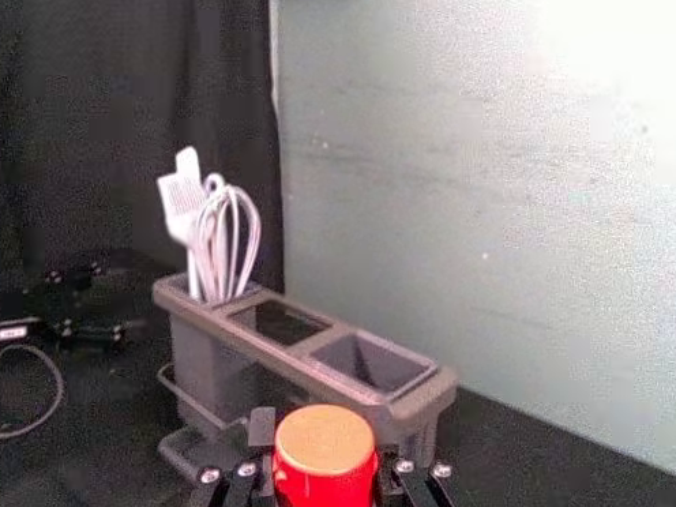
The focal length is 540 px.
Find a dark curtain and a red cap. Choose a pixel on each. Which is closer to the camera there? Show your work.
Dark curtain: pixel (108, 78), depth: about 88.7 cm
Red cap: pixel (325, 472), depth: about 12.3 cm
Comparison: 12.3 < 88.7
Closer to the camera: red cap
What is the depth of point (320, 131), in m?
0.992
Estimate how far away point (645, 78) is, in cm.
63.8
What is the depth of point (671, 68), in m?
0.619
